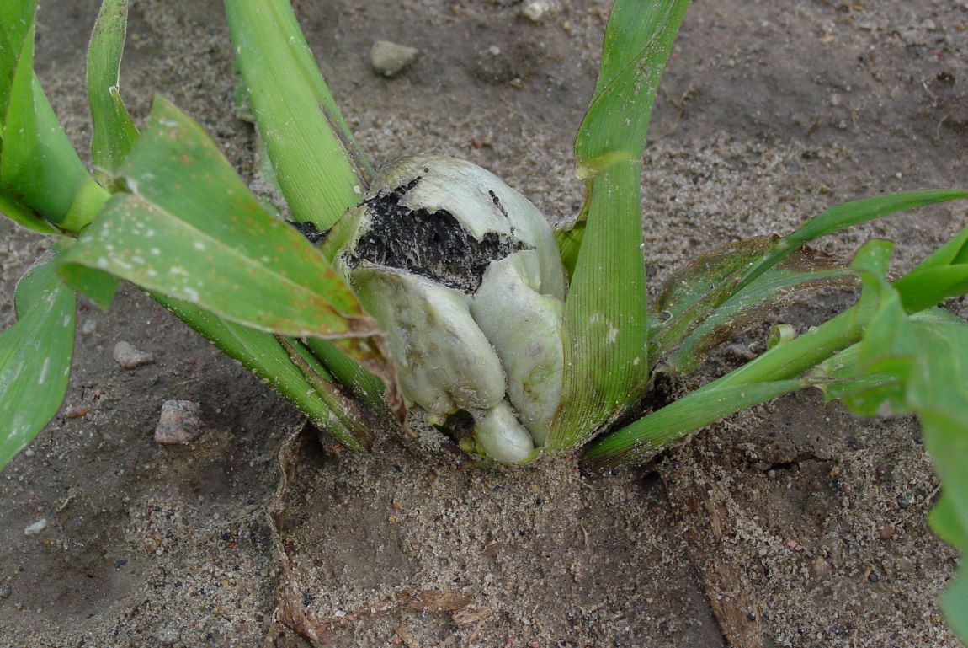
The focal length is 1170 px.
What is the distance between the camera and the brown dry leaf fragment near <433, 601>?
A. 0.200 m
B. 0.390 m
B
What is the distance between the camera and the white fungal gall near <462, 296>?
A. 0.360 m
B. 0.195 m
A
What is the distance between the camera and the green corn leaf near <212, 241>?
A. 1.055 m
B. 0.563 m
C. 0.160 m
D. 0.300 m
D
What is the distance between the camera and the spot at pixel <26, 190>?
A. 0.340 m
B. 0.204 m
A
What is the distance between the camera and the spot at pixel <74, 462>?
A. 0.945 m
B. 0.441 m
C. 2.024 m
B
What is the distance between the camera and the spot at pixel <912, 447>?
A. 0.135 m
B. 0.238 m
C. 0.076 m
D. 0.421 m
D
